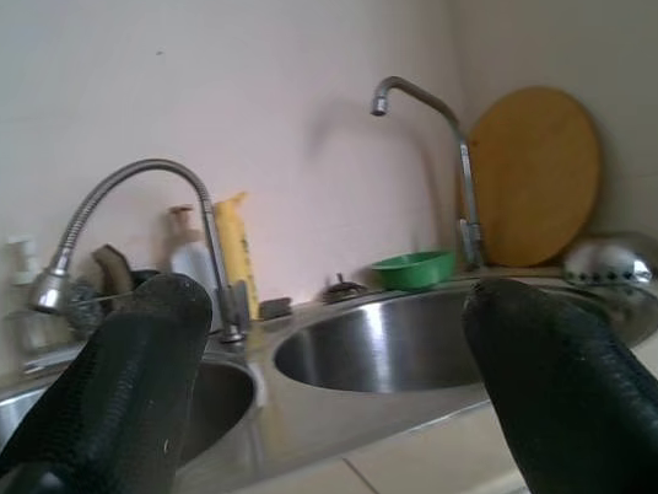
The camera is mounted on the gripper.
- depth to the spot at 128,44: 76 centimeters
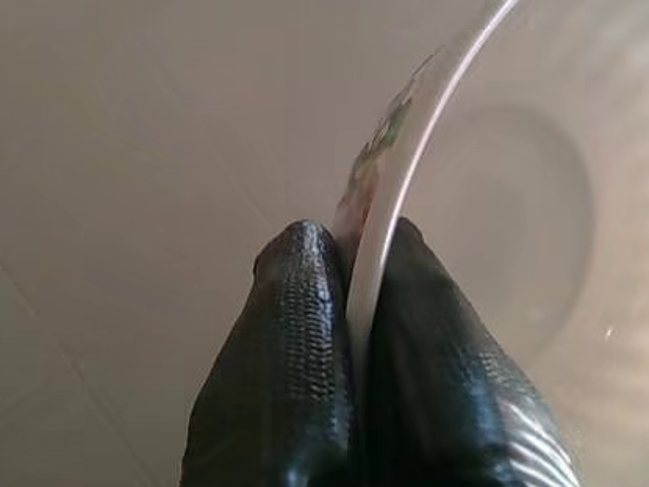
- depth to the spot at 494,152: 15 centimeters
